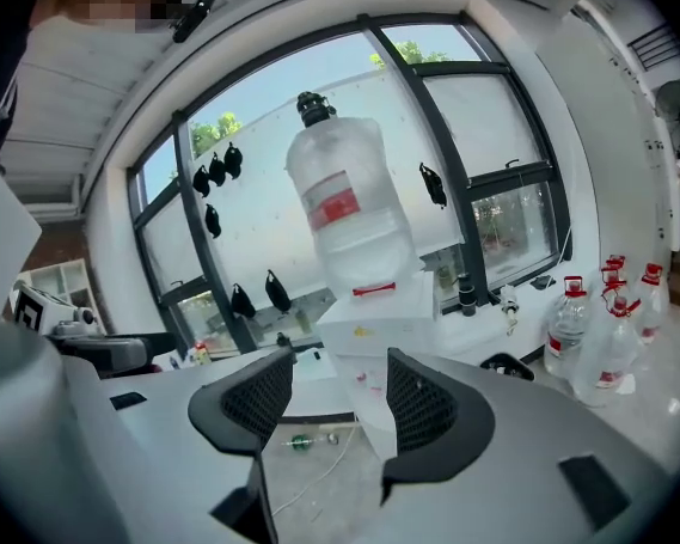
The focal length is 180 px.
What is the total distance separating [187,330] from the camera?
143.8 cm

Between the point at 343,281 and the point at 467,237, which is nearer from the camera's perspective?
the point at 343,281

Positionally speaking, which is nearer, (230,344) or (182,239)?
(182,239)

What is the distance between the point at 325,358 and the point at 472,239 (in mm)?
1108

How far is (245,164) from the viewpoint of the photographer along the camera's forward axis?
1.007 m

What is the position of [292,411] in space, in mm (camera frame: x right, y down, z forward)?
(-297, 894, 975)

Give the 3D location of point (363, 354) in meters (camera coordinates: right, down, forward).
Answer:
(0.060, 0.205, 0.429)

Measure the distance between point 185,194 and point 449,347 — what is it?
194.5cm

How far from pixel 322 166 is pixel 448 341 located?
37.50 inches

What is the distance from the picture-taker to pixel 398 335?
1.205ft

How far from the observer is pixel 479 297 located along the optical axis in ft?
3.097

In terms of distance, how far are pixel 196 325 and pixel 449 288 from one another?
6.861 ft

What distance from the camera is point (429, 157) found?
0.877 metres

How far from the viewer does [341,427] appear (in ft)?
2.947

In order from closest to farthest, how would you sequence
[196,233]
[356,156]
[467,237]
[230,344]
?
[356,156] → [467,237] → [196,233] → [230,344]

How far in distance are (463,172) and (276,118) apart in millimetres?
1197

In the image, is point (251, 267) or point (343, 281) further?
point (251, 267)

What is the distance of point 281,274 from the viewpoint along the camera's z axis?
115.4 cm

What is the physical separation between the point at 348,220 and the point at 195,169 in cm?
146.6

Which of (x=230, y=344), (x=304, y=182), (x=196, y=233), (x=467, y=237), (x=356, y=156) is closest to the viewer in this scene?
(x=356, y=156)

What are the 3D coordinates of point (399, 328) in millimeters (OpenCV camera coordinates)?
(125, 118, 362)

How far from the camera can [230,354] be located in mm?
1339

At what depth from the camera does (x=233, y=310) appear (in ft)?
3.890
